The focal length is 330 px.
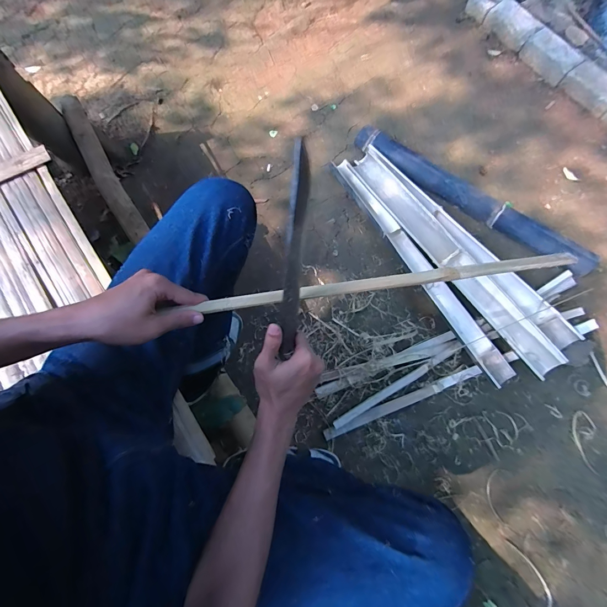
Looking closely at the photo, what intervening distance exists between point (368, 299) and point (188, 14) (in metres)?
1.52

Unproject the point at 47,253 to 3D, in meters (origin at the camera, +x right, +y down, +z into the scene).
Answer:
(-0.502, -0.099, 0.651)

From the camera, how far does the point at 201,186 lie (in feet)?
1.65

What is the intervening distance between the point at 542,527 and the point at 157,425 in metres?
1.07

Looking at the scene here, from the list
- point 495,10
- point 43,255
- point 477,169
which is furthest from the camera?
point 495,10

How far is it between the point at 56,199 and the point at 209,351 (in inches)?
17.31

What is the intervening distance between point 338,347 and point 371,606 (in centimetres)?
71.6

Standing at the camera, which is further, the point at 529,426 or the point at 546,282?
the point at 546,282

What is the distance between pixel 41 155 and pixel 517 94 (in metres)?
1.68

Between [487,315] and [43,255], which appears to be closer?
[43,255]

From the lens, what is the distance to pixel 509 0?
1410 mm

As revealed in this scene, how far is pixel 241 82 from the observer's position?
1384mm

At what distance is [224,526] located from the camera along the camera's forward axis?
0.35 metres

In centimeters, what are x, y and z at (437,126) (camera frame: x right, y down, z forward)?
(54.1, -71.7, 134.4)

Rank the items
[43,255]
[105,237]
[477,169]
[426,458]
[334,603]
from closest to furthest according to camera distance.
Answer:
[334,603]
[43,255]
[426,458]
[105,237]
[477,169]

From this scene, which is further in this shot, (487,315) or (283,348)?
(487,315)

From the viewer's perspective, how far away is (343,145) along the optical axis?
129.4cm

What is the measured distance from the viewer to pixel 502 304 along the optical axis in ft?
3.40

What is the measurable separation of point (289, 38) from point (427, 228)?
1095mm

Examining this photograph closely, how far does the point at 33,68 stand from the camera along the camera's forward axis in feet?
4.32

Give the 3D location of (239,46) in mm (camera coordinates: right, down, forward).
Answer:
(-279, -1118, 1443)

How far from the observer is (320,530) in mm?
377

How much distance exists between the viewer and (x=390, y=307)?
108.4cm
